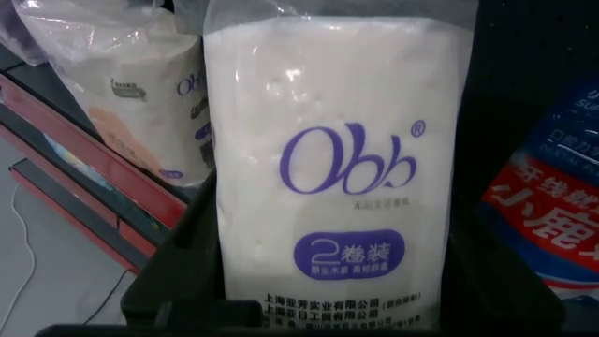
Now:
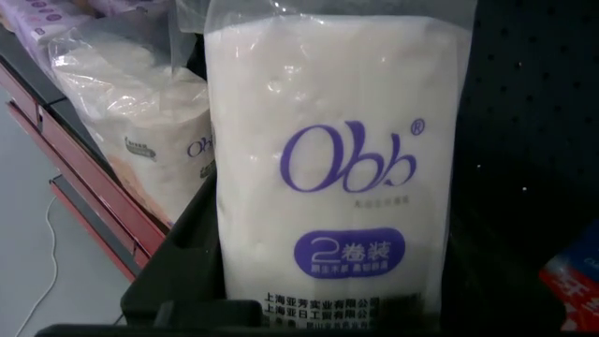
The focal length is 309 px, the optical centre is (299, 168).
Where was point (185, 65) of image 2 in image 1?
[162, 5]
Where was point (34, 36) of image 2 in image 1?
out of view
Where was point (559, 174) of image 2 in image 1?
[519, 98]
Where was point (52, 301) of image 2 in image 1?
[35, 289]
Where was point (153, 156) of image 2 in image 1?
[142, 96]
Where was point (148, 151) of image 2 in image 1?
[137, 91]
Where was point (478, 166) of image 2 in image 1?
hidden
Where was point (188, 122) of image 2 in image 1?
[177, 56]
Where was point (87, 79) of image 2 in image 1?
[59, 22]
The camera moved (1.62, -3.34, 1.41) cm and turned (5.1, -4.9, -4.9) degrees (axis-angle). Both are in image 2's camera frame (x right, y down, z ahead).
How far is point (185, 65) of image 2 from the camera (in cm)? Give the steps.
Same point in image 1: (162, 5)
Lens distortion: small
With the camera's turn undone = (162, 5) rotated by (-5.1, 4.9, 4.9) degrees = (210, 34)
Disparity in y = 34 − 65 = -31 px
Pixels from centre = 34 − 168 = -134 px
Depth = (focal length × move down − pixels from centre × move ahead) ÷ disparity = (309 × (-3.34) − (-134) × 1.41) ÷ (-31) = (-1032.06 − (-188.94)) ÷ (-31) = -843.12 ÷ (-31) = 27.2 cm
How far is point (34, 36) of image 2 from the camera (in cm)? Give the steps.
Same point in image 1: out of view, so can't triangulate
Estimated depth ≈ 41.7 cm
